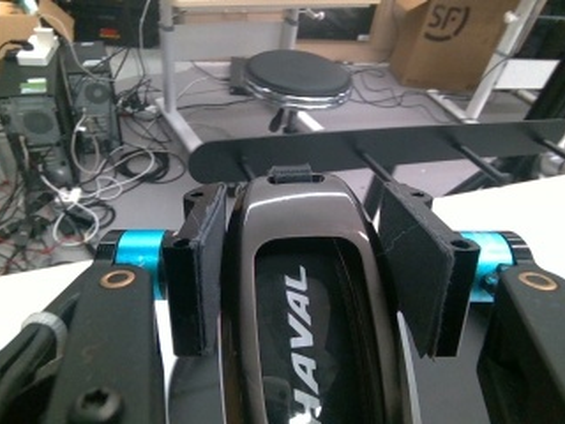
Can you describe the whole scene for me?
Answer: A gripper with black jaws and blue metal parts is at a glossy dark object marked HAVAL, above a white and dark surface. Behind it are a round black stool, a cardboard box and a dark bar with rods sticking out. Computer equipment and a tangle of cables sit on the floor to the left.
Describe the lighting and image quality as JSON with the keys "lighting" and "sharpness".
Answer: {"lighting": "bright indoor light", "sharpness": "slightly soft"}
I'd like the distance from the camera to the spot seen at (x=302, y=292). No need to be exact.
Answer: approximately 4 inches
Find the difference in distance from the camera, the spot at pixel (x=417, y=25) versus the spot at pixel (x=309, y=366). No need to be exact.
Answer: approximately 94 inches
Measure how far the spot at pixel (x=417, y=25) and the spot seen at (x=302, y=292) are from each other. No need to be exact.
Answer: approximately 111 inches
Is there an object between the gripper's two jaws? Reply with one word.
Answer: Yes
How far is the spot at pixel (x=90, y=37) from me, looking through this camera? No need to be exact.
Answer: approximately 89 inches
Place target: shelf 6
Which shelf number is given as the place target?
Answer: Shelf 6
